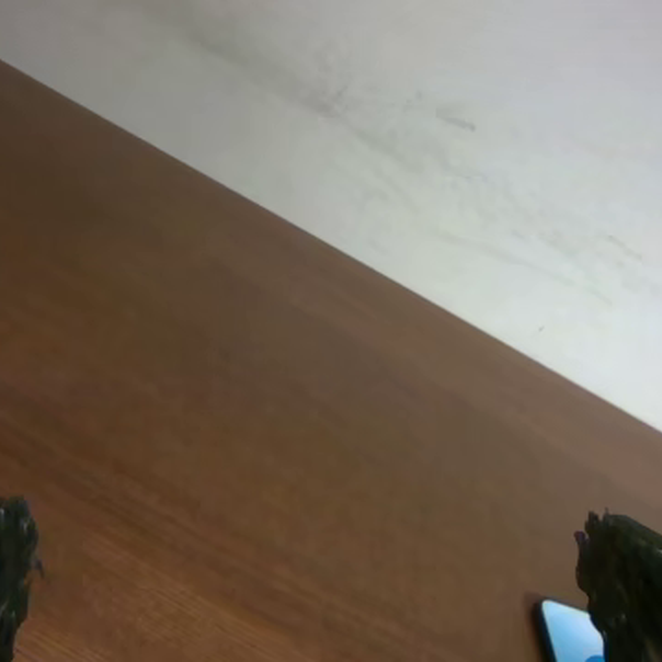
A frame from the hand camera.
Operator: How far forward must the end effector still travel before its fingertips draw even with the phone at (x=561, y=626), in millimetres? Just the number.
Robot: 161
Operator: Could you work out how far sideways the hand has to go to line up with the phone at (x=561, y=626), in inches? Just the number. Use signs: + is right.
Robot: 5.5
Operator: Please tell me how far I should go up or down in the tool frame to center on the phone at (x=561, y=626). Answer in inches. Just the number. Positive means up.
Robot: -9.0
